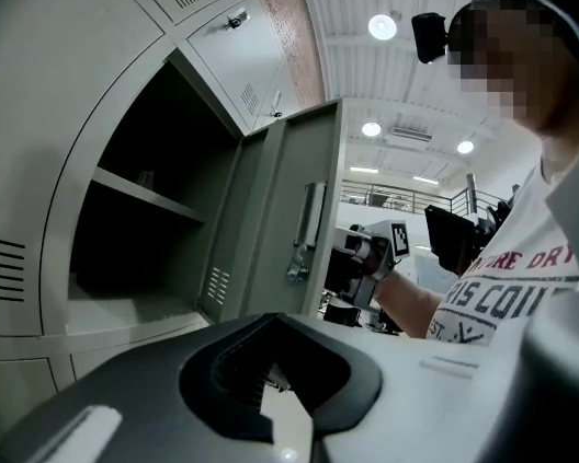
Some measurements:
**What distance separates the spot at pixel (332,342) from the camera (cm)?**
around 6.5 centimeters

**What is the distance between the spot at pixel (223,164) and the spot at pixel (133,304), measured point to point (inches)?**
around 14.3 inches

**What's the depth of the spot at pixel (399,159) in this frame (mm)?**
around 5018 millimeters

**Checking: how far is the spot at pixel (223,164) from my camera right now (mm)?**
around 367 millimeters

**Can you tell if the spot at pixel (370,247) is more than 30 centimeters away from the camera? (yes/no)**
no

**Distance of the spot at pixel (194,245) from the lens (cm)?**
around 33.7 centimeters

